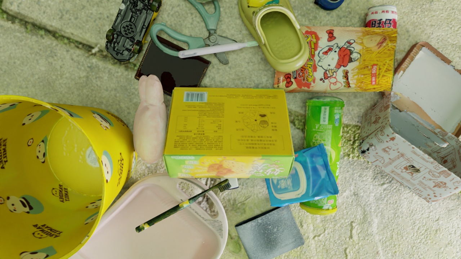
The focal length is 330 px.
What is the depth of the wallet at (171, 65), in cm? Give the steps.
Edges: (143, 55), (200, 83)
Physical size across the line of sight ≈ 12.3 cm
Size in pixels = sqrt((200 - 143)^2 + (83 - 55)^2) = 64 px
Distance = focal length * physical size / size in pixels = 330 * 12.3 / 64 = 63.4 cm
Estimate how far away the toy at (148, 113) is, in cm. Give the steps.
Edges: (154, 75), (146, 162)
Physical size across the line of sight ≈ 16.0 cm
Size in pixels = sqrt((154 - 146)^2 + (162 - 75)^2) = 87 px
Distance = focal length * physical size / size in pixels = 330 * 16.0 / 87 = 60.7 cm
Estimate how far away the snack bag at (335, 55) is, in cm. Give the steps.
Edges: (275, 71), (393, 73)
Physical size across the line of sight ≈ 21.3 cm
Size in pixels = sqrt((393 - 275)^2 + (73 - 71)^2) = 118 px
Distance = focal length * physical size / size in pixels = 330 * 21.3 / 118 = 59.6 cm
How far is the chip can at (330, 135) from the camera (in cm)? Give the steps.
Edges: (325, 96), (318, 214)
Physical size across the line of sight ≈ 22.8 cm
Size in pixels = sqrt((325 - 318)^2 + (214 - 96)^2) = 118 px
Distance = focal length * physical size / size in pixels = 330 * 22.8 / 118 = 63.8 cm
